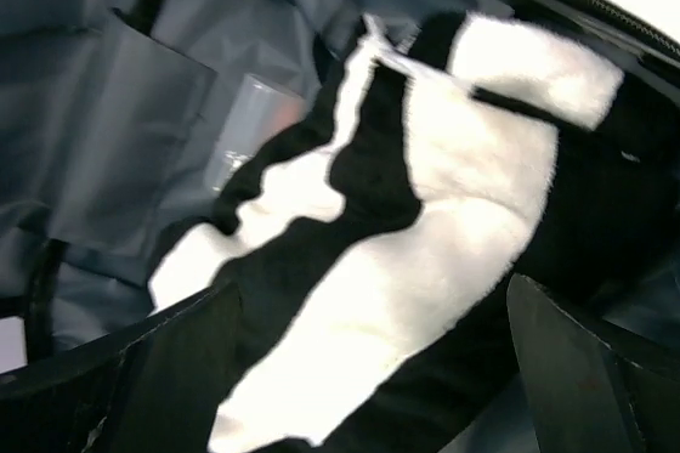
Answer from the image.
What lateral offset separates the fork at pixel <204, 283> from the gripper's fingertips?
not in view
The cloth at pixel <413, 243> closer than 3 cm to the fingertips? True or false?
false
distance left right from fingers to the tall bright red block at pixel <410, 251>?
not visible
